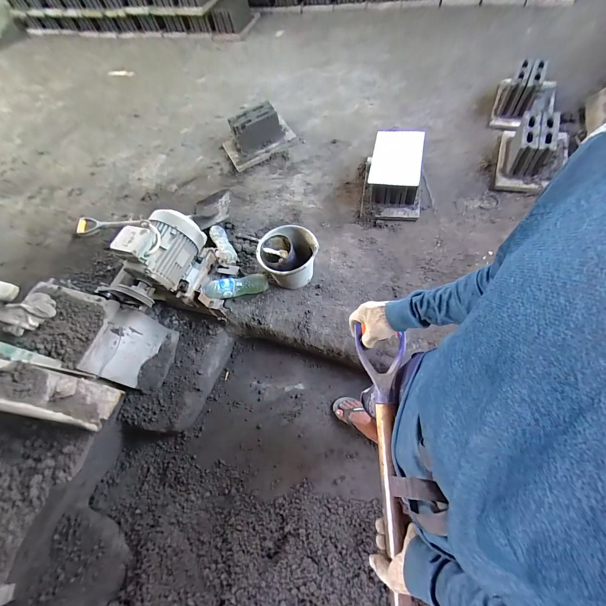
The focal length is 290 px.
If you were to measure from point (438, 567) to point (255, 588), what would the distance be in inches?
31.20

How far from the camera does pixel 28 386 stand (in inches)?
24.11

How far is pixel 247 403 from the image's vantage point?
4.275ft

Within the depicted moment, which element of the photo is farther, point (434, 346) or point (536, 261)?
point (434, 346)

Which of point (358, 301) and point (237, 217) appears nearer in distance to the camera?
point (358, 301)

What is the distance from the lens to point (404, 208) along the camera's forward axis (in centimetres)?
143.4

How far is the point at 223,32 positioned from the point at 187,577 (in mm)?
3042

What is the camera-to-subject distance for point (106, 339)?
3.486ft

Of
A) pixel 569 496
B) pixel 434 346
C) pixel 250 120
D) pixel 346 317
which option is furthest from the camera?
pixel 250 120

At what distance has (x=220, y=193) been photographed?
64.57 inches

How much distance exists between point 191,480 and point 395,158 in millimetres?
1722

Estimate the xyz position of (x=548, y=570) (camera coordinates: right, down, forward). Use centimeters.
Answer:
(14.8, 16.1, 17.4)

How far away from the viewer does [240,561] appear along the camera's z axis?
0.977 m

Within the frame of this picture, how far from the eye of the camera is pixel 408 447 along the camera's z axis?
444 millimetres

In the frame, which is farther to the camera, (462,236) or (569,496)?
(462,236)

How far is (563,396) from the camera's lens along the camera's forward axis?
17.4 cm

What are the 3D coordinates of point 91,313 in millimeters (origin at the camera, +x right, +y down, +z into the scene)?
(-774, 39, 1052)

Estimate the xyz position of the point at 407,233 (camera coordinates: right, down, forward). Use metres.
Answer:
(0.512, -0.342, 1.411)

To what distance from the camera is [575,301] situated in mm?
174

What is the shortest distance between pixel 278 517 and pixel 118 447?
0.768 metres

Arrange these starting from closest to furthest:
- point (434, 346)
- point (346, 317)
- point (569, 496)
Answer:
point (569, 496), point (434, 346), point (346, 317)

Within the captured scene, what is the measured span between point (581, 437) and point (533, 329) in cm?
6.9

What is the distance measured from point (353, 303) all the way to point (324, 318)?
14.8cm
